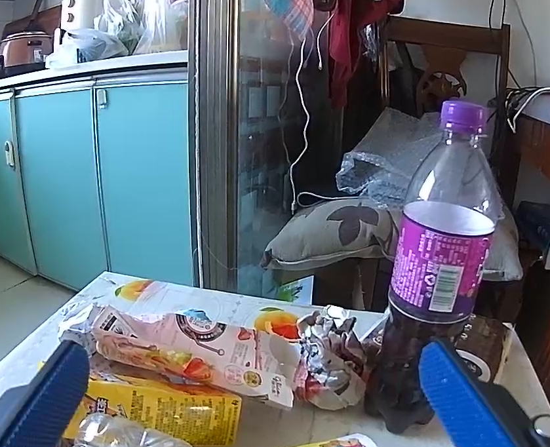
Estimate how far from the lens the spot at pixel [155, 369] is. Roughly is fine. 0.26 metres
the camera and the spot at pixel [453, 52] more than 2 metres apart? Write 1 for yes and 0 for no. 0
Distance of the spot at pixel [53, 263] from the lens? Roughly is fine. 1.24 metres
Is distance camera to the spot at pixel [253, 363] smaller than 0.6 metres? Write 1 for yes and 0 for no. 1
